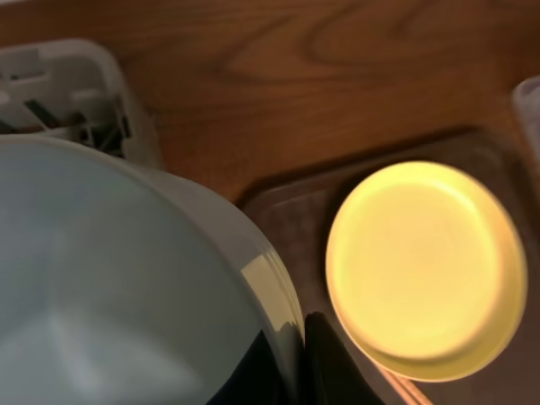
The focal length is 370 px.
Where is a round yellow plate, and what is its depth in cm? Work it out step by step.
Pixel: (426, 258)
Opposite edges: (426, 162), (426, 380)
Size in pixels = 380 - 162 = 218 px
Real size ~ 19.0 cm
Distance from the camera = focal length * real size / size in pixels = 370 * 19.0 / 218 = 32.2 cm
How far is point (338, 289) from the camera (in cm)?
30.7
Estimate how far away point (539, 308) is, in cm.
34.8
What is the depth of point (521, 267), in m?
0.335
